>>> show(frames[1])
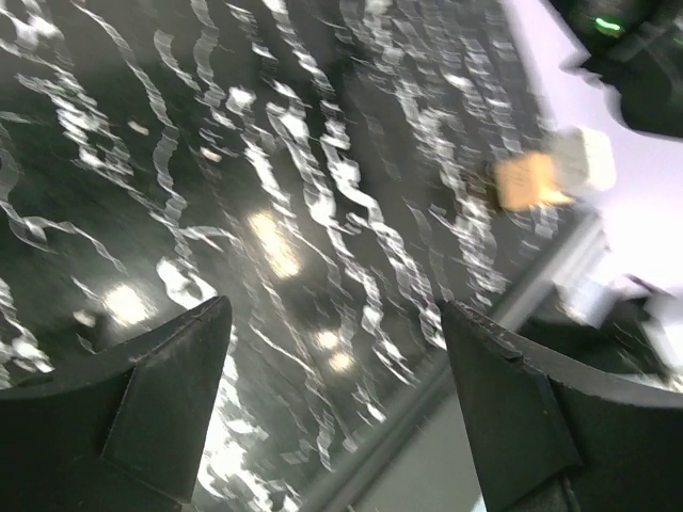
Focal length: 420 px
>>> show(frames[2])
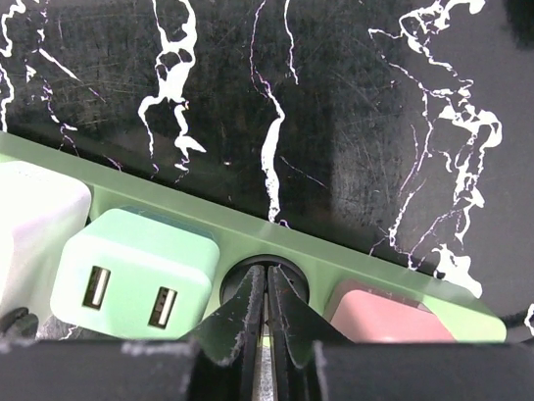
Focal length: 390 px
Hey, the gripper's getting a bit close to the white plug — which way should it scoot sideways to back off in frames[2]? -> Right
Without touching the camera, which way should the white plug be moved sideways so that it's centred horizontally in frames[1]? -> Left
